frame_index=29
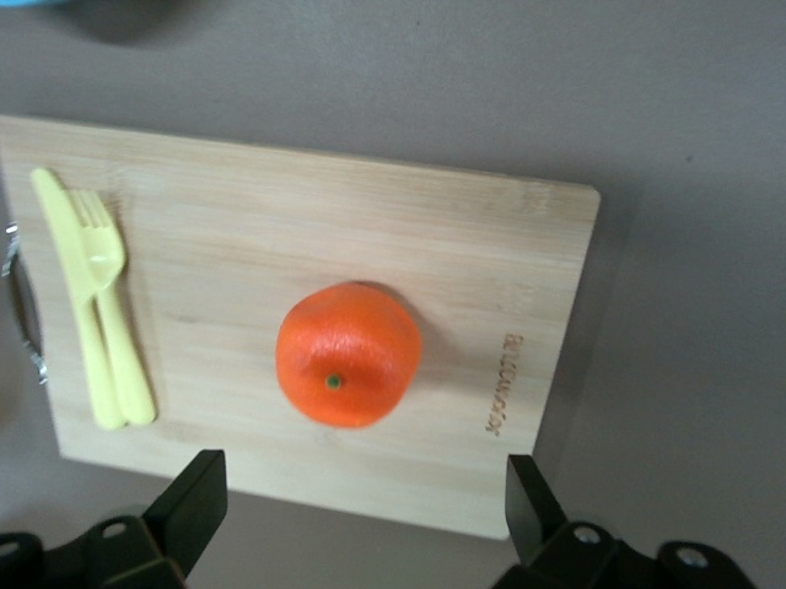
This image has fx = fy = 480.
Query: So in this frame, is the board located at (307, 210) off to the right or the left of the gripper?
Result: left
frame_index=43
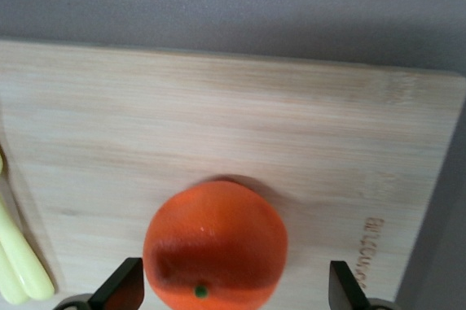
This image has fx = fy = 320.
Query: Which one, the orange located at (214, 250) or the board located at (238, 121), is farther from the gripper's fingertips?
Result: the board
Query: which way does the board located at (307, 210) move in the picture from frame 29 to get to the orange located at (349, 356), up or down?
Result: down
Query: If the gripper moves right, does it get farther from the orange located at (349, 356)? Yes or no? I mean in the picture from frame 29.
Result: yes
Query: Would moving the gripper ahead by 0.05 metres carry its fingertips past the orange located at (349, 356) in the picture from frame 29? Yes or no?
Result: no
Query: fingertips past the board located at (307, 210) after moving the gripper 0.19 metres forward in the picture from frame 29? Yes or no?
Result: yes
